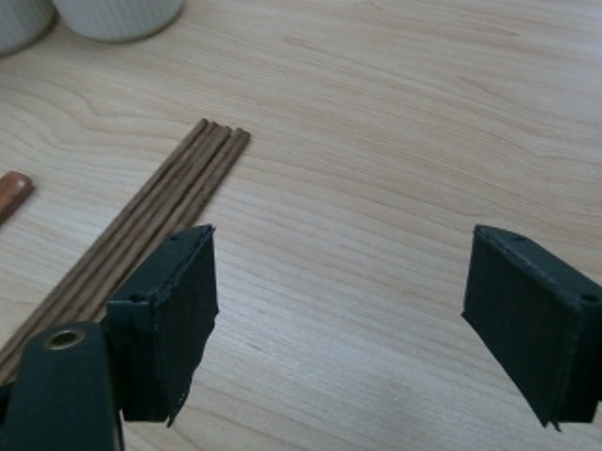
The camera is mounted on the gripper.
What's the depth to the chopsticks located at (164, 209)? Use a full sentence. In this image, the depth of the chopsticks located at (164, 209) is roughly 0.194 meters.
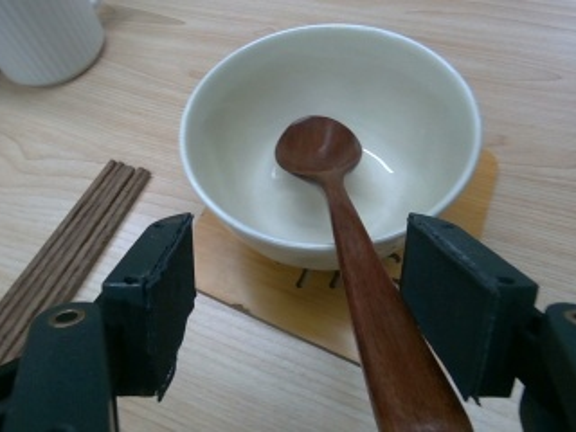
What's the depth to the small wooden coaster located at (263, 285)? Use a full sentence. In this image, the depth of the small wooden coaster located at (263, 285) is roughly 0.197 meters.
